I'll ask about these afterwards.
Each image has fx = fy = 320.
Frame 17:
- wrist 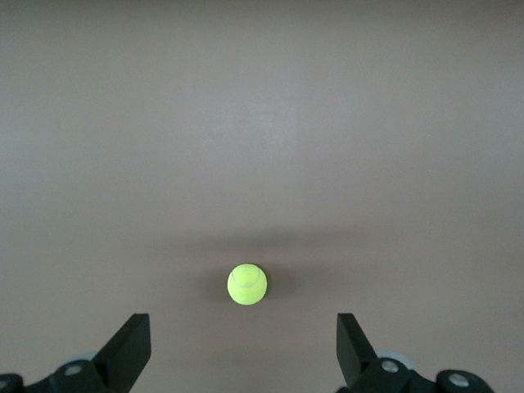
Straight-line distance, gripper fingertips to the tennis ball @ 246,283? 33.8 cm
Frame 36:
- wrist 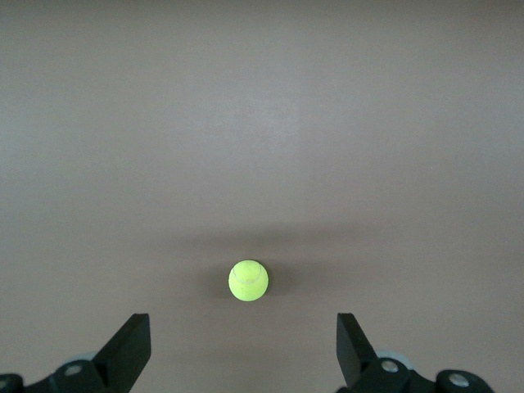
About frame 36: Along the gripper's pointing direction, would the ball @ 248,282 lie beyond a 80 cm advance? no
